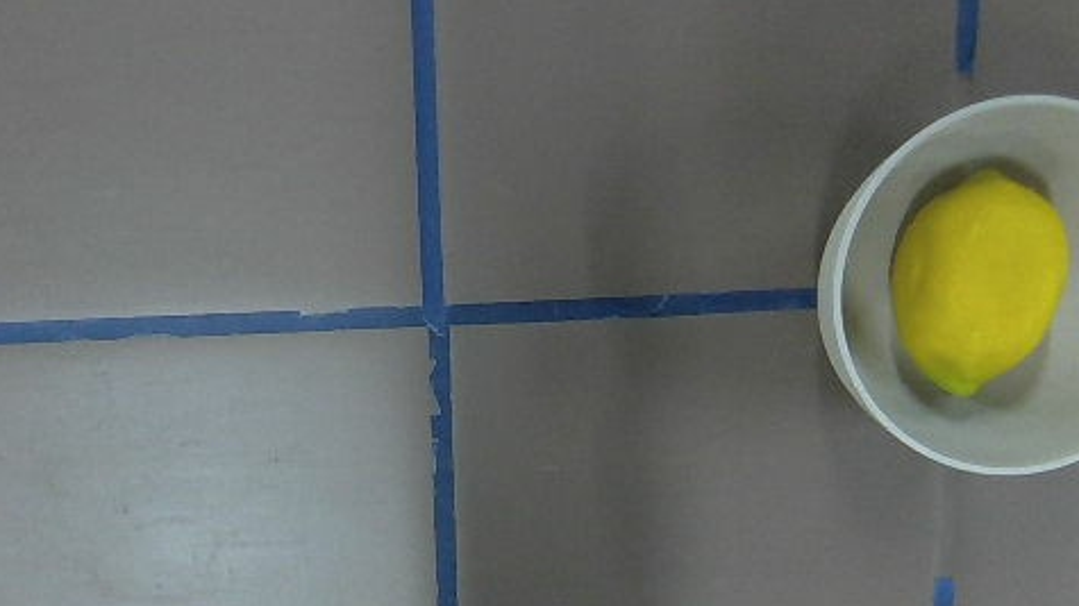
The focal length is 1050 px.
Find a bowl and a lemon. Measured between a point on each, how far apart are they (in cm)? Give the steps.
Bowl: at (1041, 418), depth: about 46.5 cm
Lemon: at (982, 259), depth: about 43.0 cm
Offset across the image: about 7.9 cm
Depth offset = 46.5 - 43.0 = 3.5 cm
Total distance = sqrt(offset across the image^2 + depth offset^2) = sqrt(7.9^2 + 3.5^2) = 8.6 cm
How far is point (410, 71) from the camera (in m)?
0.471
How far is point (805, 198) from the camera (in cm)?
48.2
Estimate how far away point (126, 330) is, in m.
0.487
